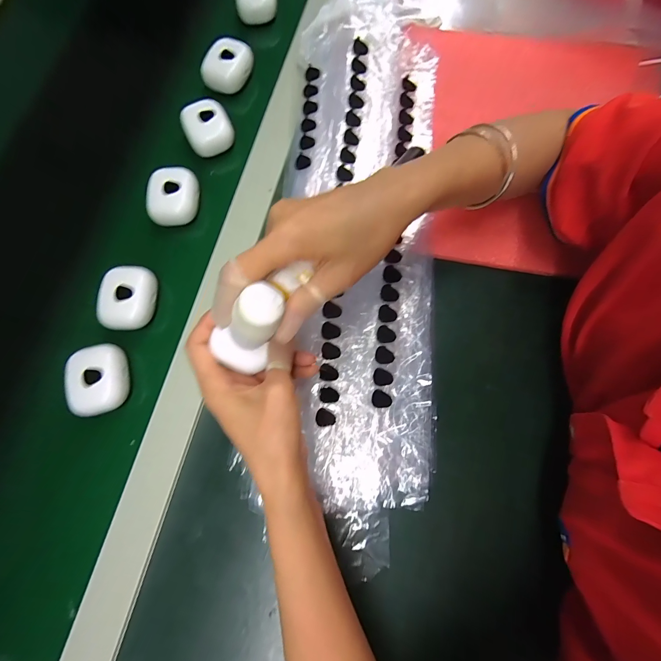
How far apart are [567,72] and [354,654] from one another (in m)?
0.579

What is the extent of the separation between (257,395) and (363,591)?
7.11 inches

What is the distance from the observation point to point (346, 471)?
0.867 feet

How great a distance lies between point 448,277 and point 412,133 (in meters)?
0.154

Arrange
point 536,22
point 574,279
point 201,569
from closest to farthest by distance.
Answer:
point 201,569 < point 574,279 < point 536,22

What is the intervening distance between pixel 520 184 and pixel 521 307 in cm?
10.9

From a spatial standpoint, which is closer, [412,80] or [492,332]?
[492,332]

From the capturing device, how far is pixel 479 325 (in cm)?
30.2

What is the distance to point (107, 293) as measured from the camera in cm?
29.3

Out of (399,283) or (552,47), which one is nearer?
(399,283)

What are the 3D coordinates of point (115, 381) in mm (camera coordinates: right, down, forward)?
(-191, 45, 283)

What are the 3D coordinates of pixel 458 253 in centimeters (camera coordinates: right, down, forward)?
(12.3, -7.4, 30.7)

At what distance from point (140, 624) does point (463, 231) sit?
1.408 feet

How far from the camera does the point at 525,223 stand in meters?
0.307

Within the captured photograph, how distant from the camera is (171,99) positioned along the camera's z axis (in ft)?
2.511

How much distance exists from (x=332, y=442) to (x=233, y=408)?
10.5 cm

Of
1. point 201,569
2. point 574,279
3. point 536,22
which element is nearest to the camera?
point 201,569

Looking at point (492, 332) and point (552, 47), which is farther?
point (552, 47)

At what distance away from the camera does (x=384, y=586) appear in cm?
24.8

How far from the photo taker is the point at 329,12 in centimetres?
33.3

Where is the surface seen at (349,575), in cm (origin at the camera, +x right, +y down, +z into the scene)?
(1.5, 19.4, 25.3)

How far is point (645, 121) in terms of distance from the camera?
0.198m

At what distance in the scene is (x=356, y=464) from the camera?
0.267 m
